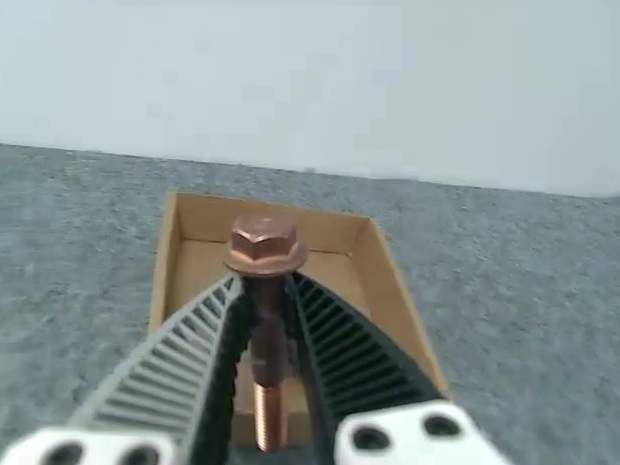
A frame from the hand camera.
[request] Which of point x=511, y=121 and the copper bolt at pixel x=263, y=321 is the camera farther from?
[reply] Point x=511, y=121, it's more distant.
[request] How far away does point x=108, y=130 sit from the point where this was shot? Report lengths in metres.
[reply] That's 0.362 metres.
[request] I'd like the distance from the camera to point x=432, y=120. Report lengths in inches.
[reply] I'd say 17.8 inches.
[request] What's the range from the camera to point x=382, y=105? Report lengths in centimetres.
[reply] 42.3 centimetres.
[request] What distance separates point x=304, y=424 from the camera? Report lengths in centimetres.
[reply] It's roughly 21.2 centimetres from the lens.
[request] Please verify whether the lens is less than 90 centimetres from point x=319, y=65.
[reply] yes
